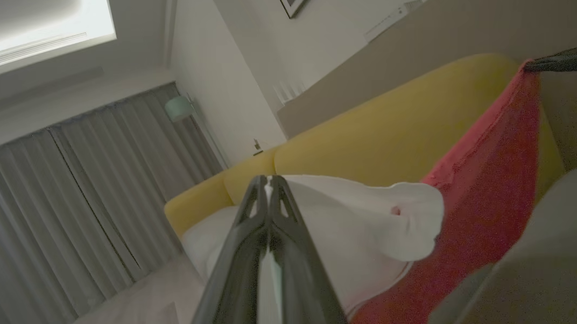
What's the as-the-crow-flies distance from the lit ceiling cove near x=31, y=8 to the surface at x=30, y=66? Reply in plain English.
The Euclidean distance from the lit ceiling cove near x=31, y=8 to the surface at x=30, y=66 measures 0.71 m.
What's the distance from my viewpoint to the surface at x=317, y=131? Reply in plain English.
The camera sees the surface at x=317, y=131 at a depth of 1.20 m.
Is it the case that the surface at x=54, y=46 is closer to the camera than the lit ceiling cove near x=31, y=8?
no
